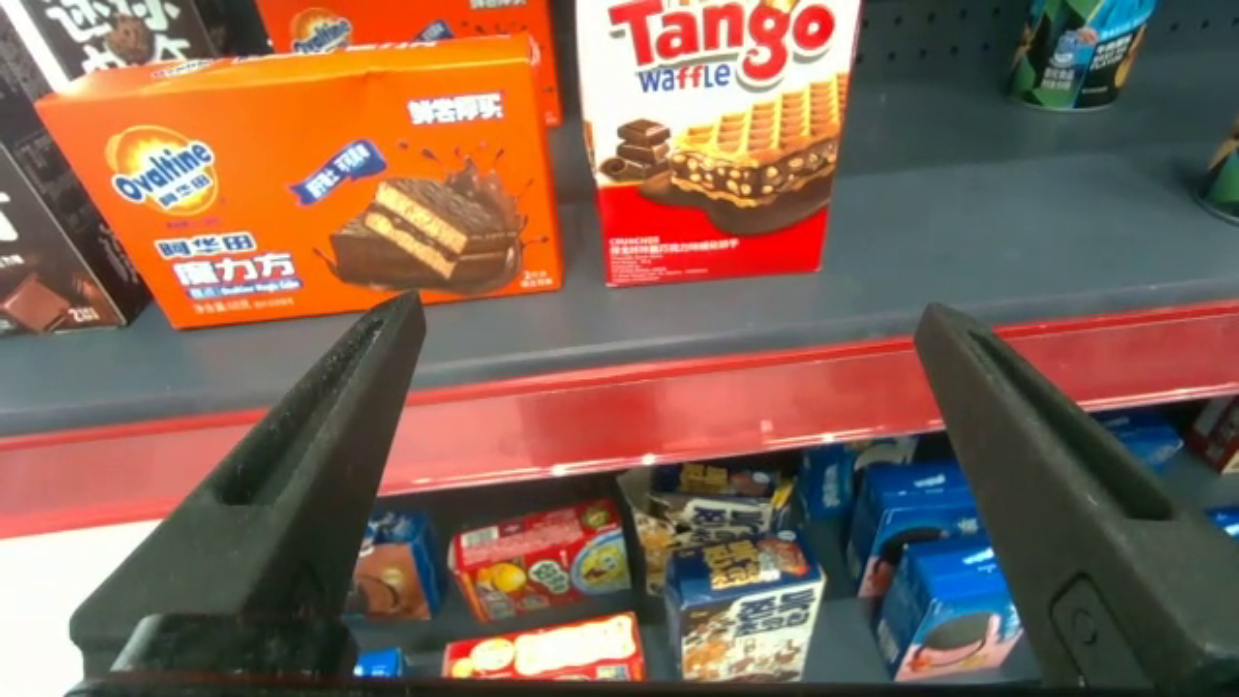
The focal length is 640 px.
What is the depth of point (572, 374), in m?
0.25
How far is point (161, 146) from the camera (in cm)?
23.5
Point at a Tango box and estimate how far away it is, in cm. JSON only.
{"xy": [717, 136], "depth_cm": 24.6}
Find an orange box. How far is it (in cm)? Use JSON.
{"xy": [310, 184], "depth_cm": 24.8}
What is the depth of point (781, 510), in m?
0.53
